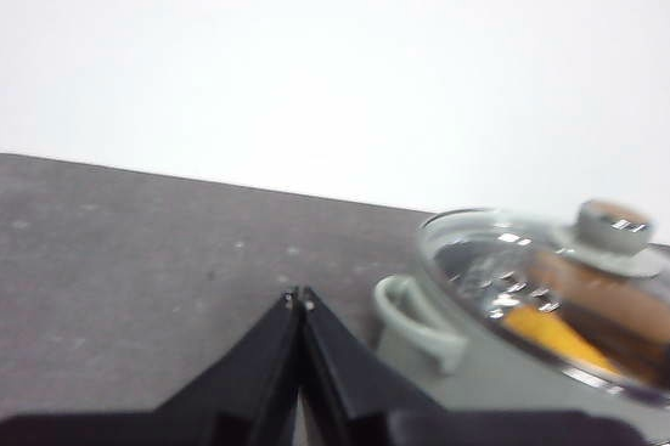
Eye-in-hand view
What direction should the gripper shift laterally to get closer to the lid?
Right
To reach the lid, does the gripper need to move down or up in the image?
Down
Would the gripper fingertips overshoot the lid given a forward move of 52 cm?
Yes
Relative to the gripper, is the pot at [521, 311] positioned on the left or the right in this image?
Right
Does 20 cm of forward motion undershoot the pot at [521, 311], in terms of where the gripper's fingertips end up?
Yes
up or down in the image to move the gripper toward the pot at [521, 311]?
Down
